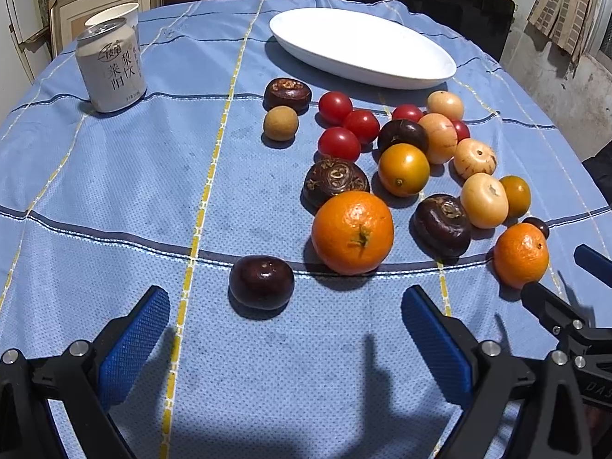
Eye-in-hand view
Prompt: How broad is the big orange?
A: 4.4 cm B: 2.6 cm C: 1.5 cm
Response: A

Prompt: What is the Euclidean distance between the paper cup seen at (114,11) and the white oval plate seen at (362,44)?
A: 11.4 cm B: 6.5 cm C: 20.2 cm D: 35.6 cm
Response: D

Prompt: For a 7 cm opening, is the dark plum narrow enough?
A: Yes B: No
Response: A

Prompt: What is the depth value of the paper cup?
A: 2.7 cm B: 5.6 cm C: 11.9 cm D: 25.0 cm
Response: D

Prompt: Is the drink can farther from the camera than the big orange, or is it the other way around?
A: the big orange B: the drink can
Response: B

